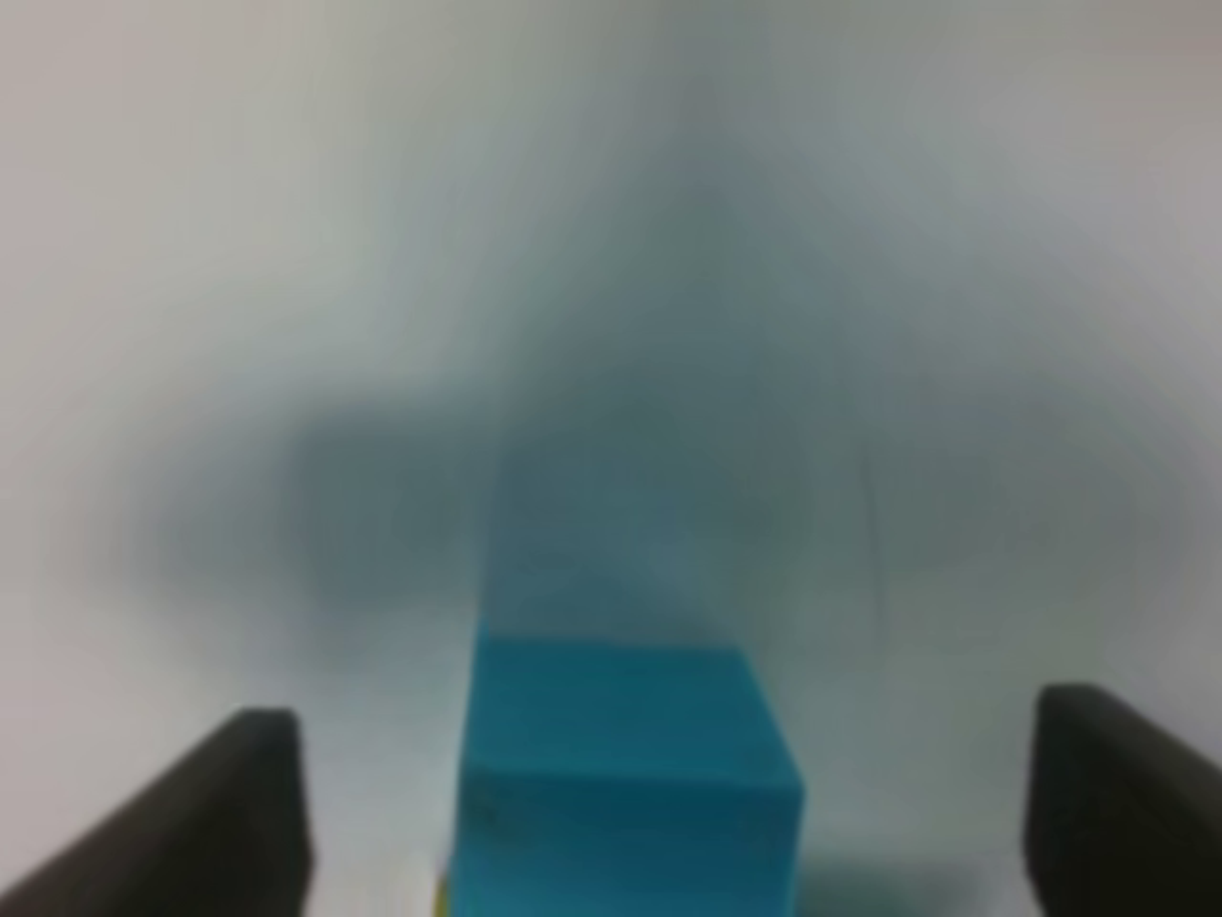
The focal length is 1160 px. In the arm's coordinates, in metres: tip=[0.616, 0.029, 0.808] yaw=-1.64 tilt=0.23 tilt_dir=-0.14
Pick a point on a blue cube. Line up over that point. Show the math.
Blue cube: pixel (631, 784)
Where the gripper would land: (639, 749)
Error right in the image ≈ -0.001 m
Error up in the image ≈ 0.000 m
Image right, in the arm's axes = (cos(yaw), sin(yaw)) = (cos(-1.64), sin(-1.64)) = (-0.069, -0.998)
Image up, in the arm's axes = (-sin(yaw), cos(yaw)) = (0.998, -0.069)
Move = error right × image right + error up × image up = -0.001 × (-0.069, -0.998) + 0.000 × (0.998, -0.069) = (0.000, 0.001) m
Goal = tip + move = (0.616, 0.029) + (0.000, 0.001) = (0.616, 0.030) m
Distance to move = √(0.000² + 0.001²) = 0.001 m
Lined up before the move (within 0.02 m)? 0.001 < 0.02, so yes
